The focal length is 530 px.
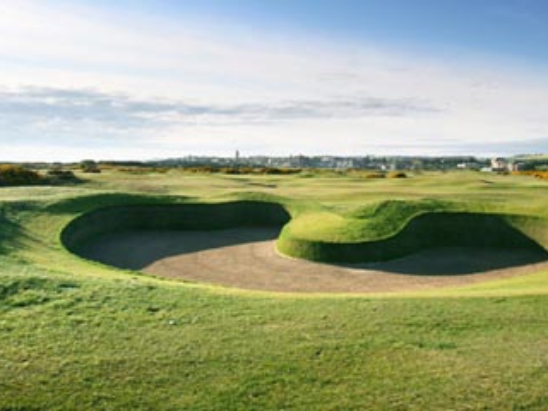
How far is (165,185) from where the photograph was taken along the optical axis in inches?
2054

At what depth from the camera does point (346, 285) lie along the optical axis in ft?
67.4

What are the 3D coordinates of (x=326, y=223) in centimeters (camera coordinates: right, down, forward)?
(276, 95, 2763)

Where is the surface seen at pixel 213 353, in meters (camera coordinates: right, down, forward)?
(-1.05, 2.56, 9.09)

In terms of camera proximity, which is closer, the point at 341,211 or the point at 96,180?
the point at 341,211

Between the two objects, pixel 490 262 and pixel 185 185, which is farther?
pixel 185 185

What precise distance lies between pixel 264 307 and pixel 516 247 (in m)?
18.5

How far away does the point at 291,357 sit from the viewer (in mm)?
8903

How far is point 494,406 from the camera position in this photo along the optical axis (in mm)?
7064

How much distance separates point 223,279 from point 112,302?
364 inches

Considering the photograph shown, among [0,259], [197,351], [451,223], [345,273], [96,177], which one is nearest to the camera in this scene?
[197,351]

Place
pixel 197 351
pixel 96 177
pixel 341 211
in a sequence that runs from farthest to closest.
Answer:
pixel 96 177 → pixel 341 211 → pixel 197 351

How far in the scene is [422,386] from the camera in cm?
776

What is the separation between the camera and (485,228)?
26.7m

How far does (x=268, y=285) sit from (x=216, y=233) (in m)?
12.5

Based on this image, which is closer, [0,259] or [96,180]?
[0,259]

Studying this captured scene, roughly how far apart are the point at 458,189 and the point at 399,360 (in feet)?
138

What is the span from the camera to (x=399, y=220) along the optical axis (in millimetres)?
26889

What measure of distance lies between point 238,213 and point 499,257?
16.4 m

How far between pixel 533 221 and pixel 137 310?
2122 cm

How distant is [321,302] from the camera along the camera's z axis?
12864 mm

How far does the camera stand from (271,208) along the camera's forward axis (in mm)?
34847

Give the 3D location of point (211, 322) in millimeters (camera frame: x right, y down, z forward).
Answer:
(-1297, 2443, 10959)
